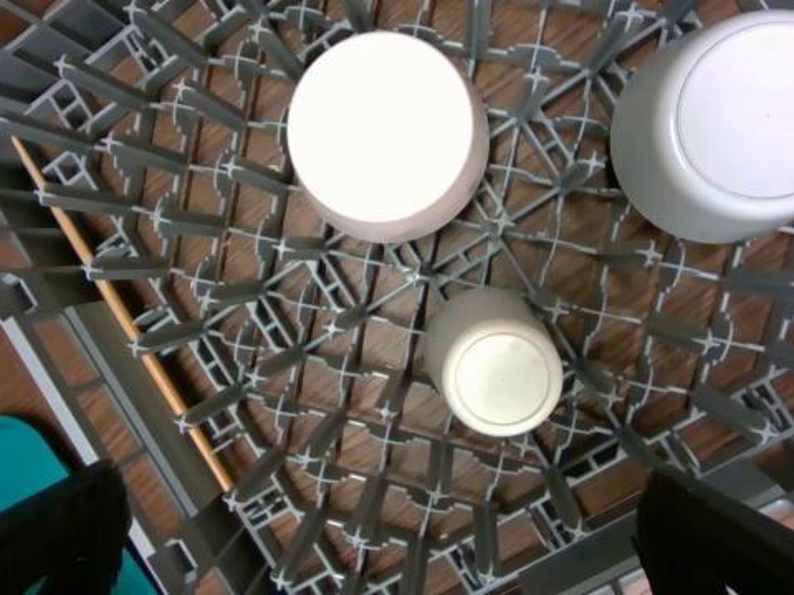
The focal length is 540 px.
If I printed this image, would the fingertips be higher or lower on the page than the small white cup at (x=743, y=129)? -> In the image, the fingertips appear lower than the small white cup at (x=743, y=129).
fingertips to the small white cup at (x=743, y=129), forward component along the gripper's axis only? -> 7.3 in more.
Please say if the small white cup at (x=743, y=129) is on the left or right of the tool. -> I'm going with right.
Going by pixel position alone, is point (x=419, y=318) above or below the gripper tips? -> In the photo, point (x=419, y=318) is above the gripper tips.
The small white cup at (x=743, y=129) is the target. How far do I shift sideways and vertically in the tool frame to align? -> It's 6.6 in to the right and 1.5 in up.
